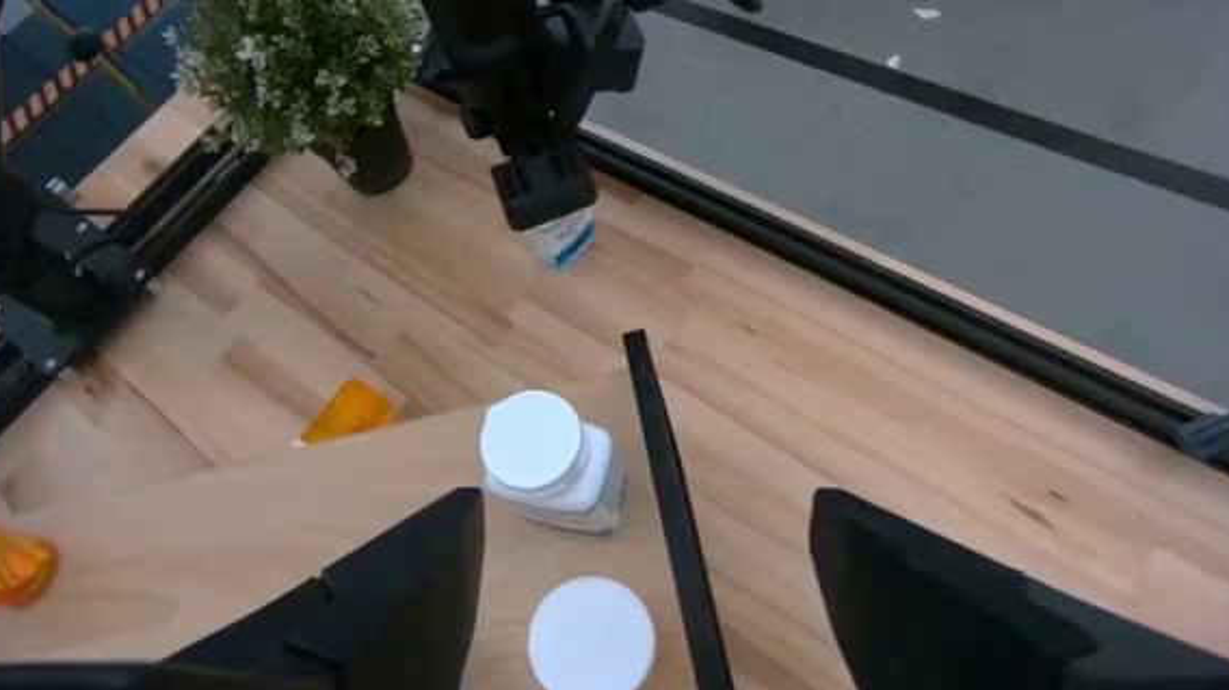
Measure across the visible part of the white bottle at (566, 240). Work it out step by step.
True size ≈ 4.9 cm
Edges: (536, 252), (593, 231)
Apparent size = √((593 − 536)² + (252 − 231)²) = 61 px
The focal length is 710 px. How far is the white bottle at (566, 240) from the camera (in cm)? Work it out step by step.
Distance from the camera = focal length × true size ÷ apparent size = 710 × 4.9 ÷ 61 = 57.0 cm
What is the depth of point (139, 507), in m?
0.385
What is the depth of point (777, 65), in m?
1.724
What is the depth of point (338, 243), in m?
0.633
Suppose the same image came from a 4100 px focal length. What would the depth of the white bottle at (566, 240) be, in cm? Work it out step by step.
Distance from the camera = focal length × true size ÷ apparent size = 4100 × 4.9 ÷ 61 = 329.3 cm
